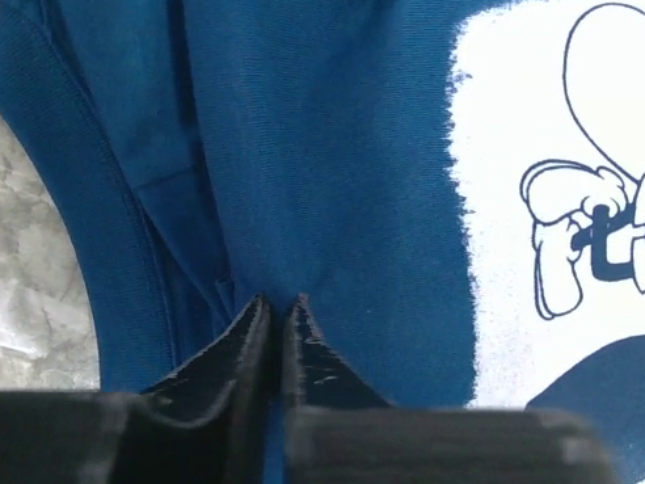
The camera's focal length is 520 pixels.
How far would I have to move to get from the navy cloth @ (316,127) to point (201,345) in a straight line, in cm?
7.6 cm.

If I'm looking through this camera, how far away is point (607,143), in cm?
16.4 cm.

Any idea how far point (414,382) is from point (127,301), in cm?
9.3 cm.

